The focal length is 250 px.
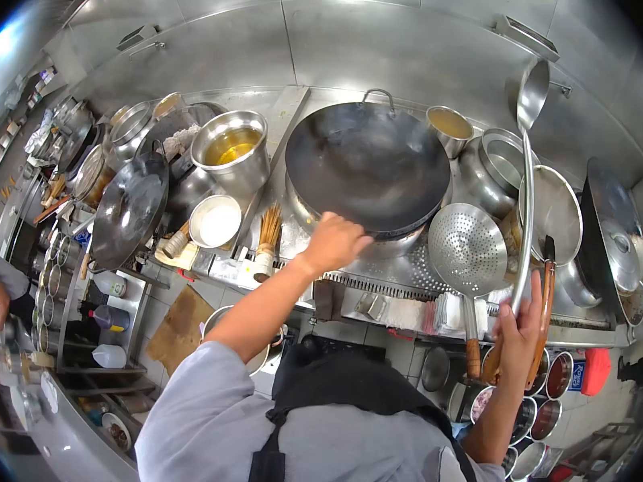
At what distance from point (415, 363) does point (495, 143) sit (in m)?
1.228

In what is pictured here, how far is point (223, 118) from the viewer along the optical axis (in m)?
0.660

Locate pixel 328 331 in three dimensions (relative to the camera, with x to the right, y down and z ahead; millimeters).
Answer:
(44, 520, 1352)

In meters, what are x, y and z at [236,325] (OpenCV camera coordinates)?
(-0.132, 0.132, 0.354)

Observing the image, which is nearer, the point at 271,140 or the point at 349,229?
the point at 349,229

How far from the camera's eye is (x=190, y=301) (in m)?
1.407

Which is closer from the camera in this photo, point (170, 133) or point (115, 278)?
point (170, 133)

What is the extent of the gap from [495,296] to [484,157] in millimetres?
478

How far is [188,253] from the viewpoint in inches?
28.09

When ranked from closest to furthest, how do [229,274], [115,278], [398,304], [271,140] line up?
1. [398,304]
2. [229,274]
3. [271,140]
4. [115,278]

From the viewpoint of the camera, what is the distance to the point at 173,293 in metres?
1.513

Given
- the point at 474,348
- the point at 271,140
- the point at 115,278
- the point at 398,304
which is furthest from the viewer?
the point at 115,278

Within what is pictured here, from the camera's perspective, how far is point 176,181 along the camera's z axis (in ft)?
2.576

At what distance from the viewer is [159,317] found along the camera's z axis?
4.744 feet

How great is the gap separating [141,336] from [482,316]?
6.659ft

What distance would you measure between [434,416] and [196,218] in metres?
0.771

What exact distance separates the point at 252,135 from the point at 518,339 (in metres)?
0.836

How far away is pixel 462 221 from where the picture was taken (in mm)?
690

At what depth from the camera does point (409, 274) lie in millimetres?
713

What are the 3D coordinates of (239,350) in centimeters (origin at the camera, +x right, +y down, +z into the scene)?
(-13.0, 17.3, 35.0)

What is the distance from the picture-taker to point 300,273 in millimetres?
427

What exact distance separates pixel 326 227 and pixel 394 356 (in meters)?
1.141

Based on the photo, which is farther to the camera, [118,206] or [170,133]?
[170,133]
